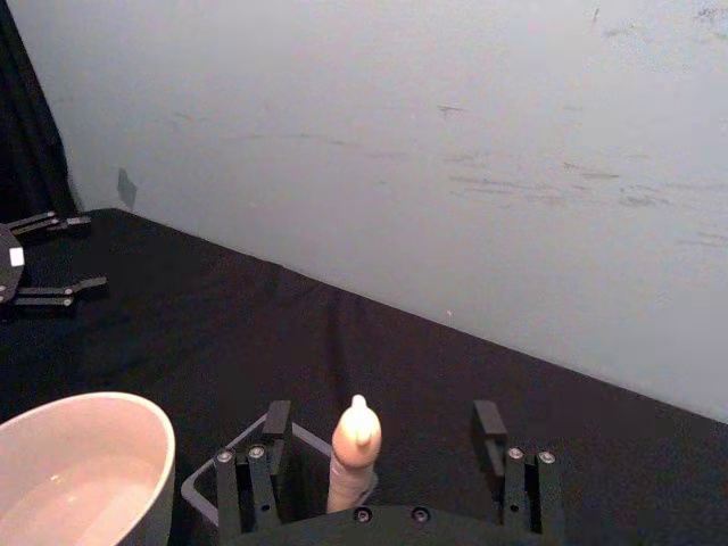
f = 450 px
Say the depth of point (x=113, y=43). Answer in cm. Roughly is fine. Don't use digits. Sixty-three centimetres.
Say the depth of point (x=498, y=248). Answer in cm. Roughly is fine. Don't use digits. Forty-one centimetres.
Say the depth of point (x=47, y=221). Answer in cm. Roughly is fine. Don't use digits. Thirty-eight centimetres.
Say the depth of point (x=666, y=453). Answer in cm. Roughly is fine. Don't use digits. Thirty-three centimetres.
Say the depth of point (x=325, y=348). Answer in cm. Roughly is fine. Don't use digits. Forty-four centimetres.
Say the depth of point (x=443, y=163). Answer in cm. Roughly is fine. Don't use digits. Forty-one centimetres.
